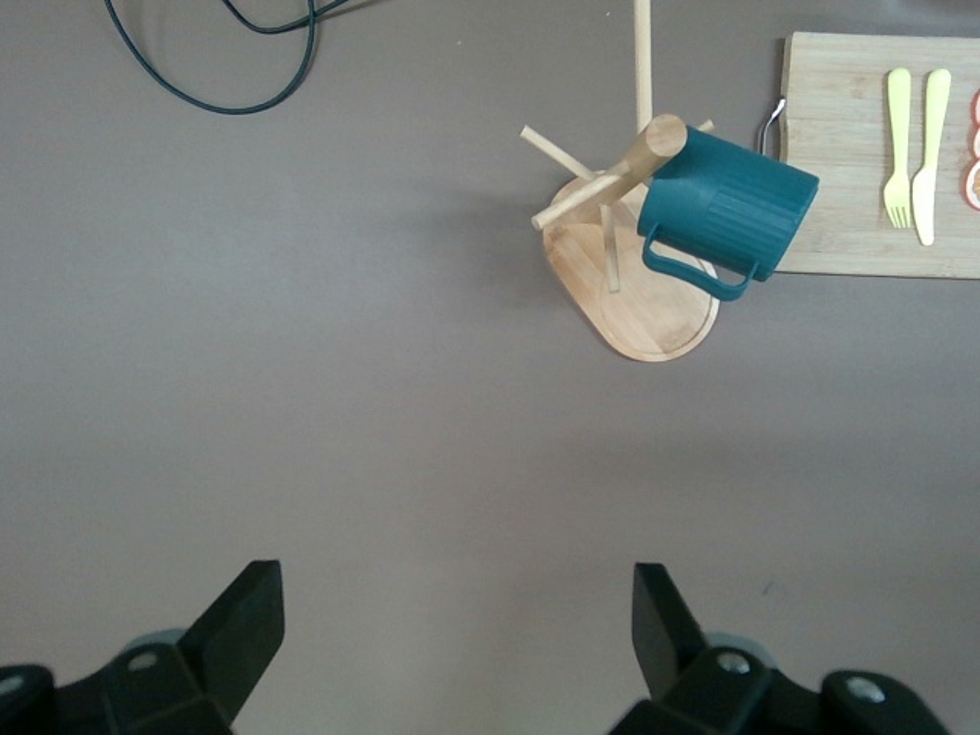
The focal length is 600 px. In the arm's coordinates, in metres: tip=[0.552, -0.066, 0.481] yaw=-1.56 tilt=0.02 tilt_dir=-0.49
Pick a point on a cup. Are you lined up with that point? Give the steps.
Cup: pixel (728, 207)
Where the gripper would land: (482, 398)
Offset right in the image ≈ 0.164 m
Offset up in the image ≈ 0.150 m
Image right, in the arm's axes = (cos(yaw), sin(yaw)) = (cos(-1.56), sin(-1.56)) = (0.011, -1.000)
Image up, in the arm's axes = (-sin(yaw), cos(yaw)) = (1.000, 0.011)
Move = offset right * image right + offset up * image up = 0.164 * (0.011, -1.000) + 0.150 * (1.000, 0.011) = (0.152, -0.162) m
New position = tip + move = (0.552, -0.066) + (0.152, -0.162) = (0.704, -0.228) m
Length of the move = sqrt(0.152^2 + (-0.162)^2) = 0.222 m
Lined up (within 0.02 m)? 0.222 >= 0.02, so no
